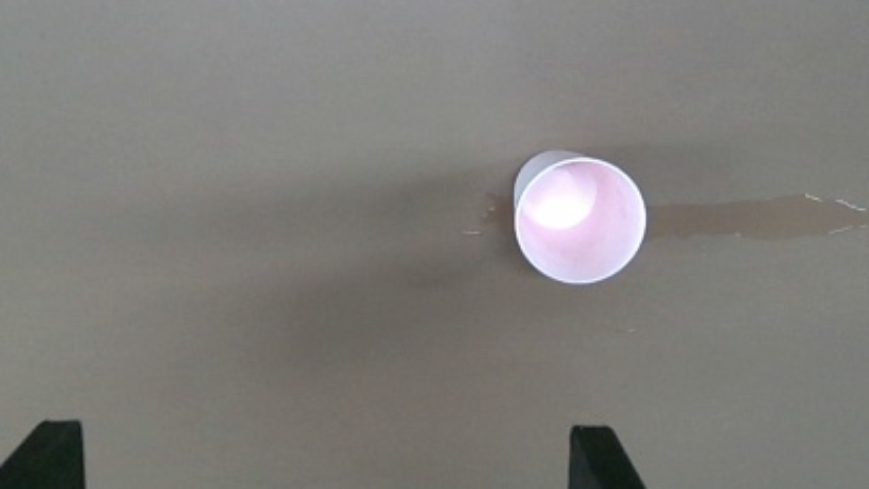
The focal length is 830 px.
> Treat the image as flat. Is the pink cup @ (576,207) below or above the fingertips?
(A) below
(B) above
B
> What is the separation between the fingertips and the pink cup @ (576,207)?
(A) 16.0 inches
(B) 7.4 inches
A
